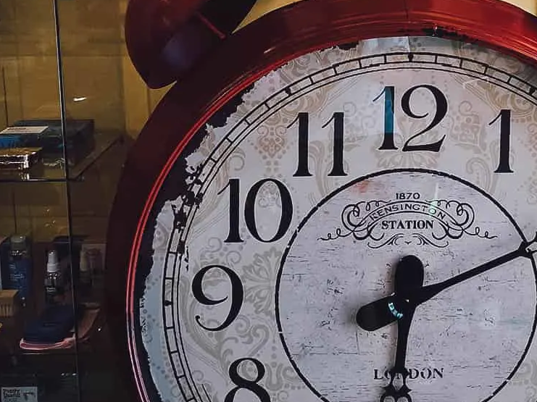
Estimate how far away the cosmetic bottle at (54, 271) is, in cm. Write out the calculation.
Opposite edges: (53, 248), (53, 301)
Actual size ≈ 10.6 cm
Size in pixels = 301 − 248 = 53 px
Focal length ≈ 850 px
Depth = focal length × actual size ÷ size in pixels = 850 × 10.6 ÷ 53 = 170.0 cm
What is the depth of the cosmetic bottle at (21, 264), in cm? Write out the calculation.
Opposite edges: (20, 235), (20, 299)
Actual size ≈ 13.1 cm
Size in pixels = 299 − 235 = 64 px
Depth = focal length × actual size ÷ size in pixels = 850 × 13.1 ÷ 64 = 174.0 cm
